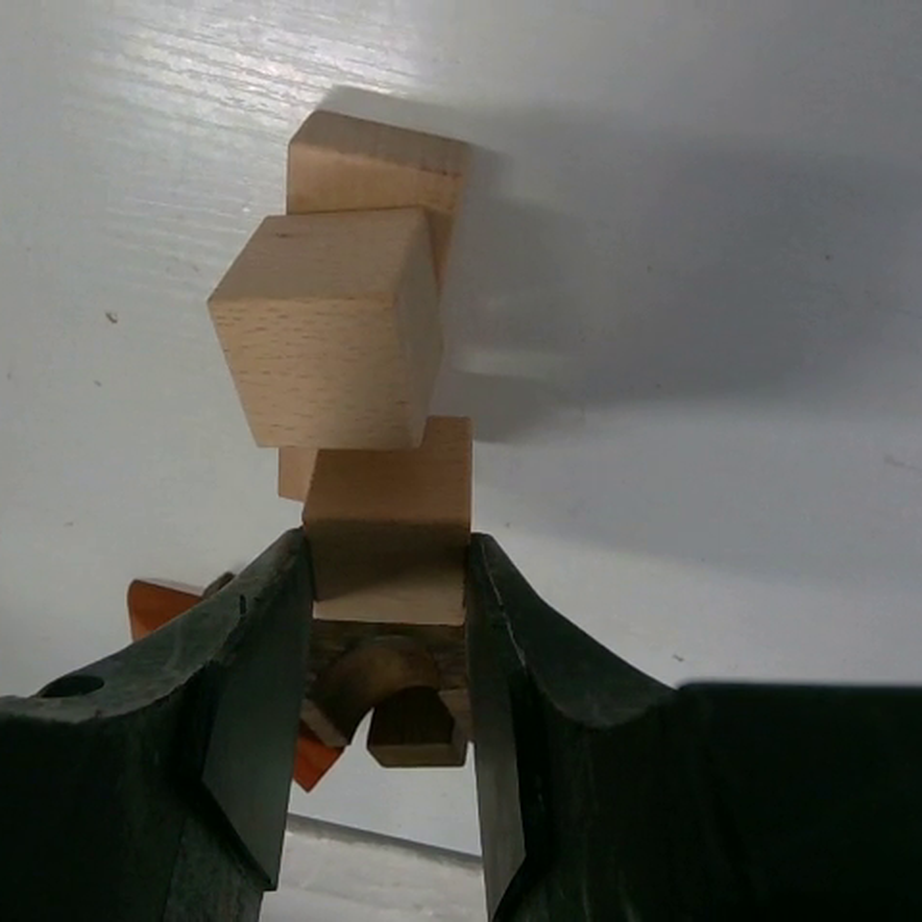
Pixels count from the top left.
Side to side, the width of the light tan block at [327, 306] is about 0.037 metres.
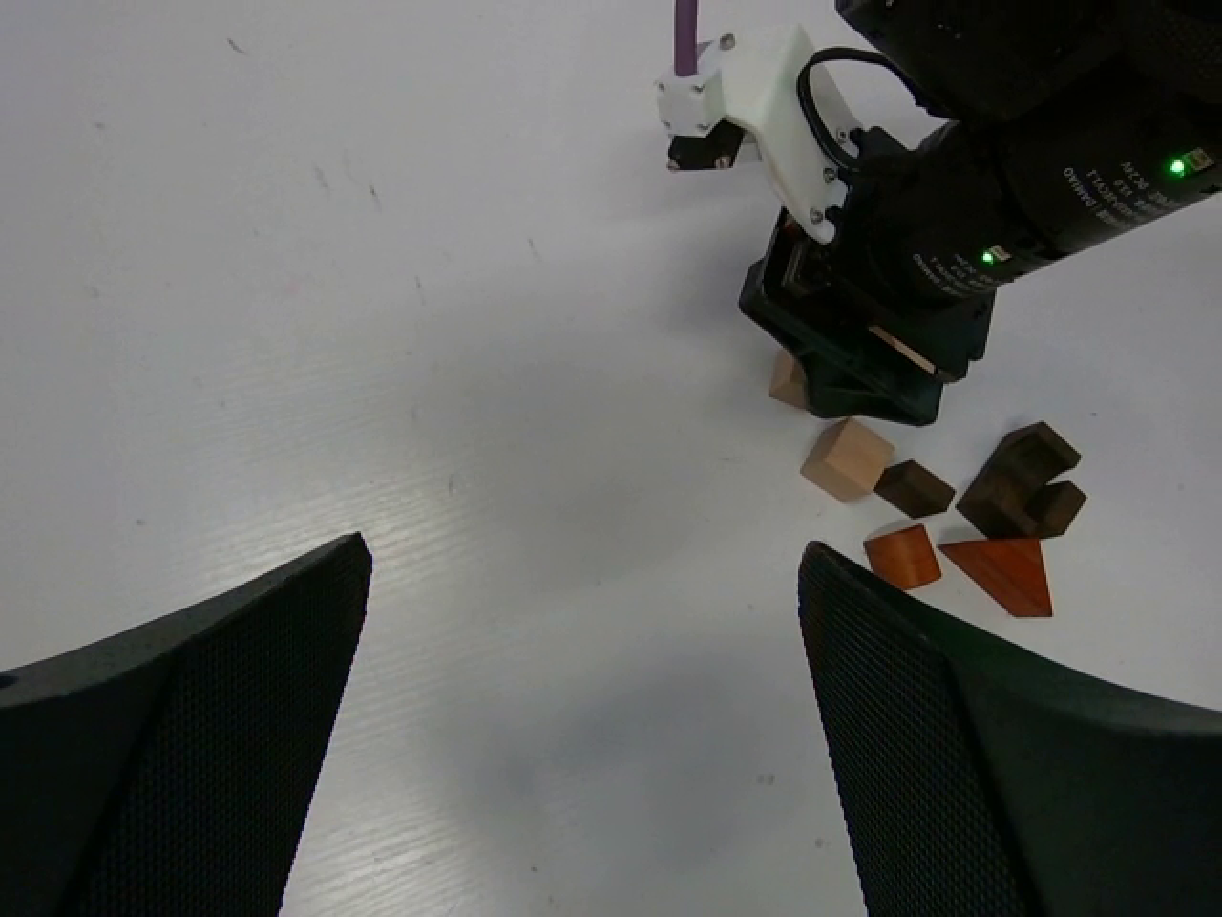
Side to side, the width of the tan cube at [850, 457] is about 0.037 metres.
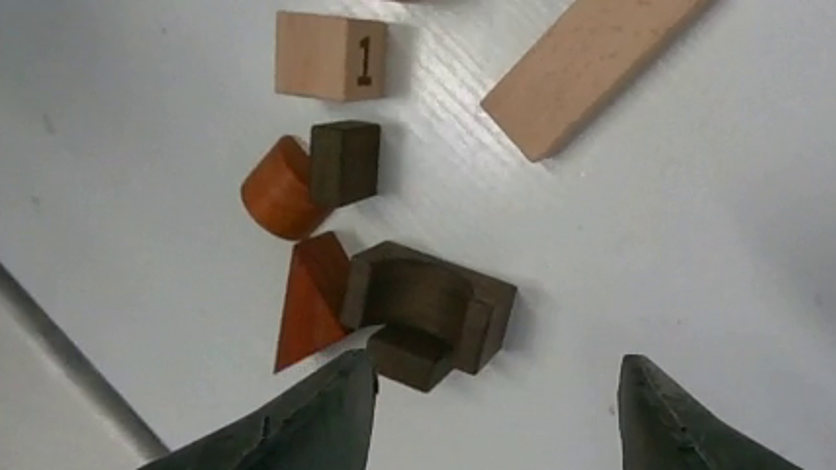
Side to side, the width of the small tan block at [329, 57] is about 0.039 metres.
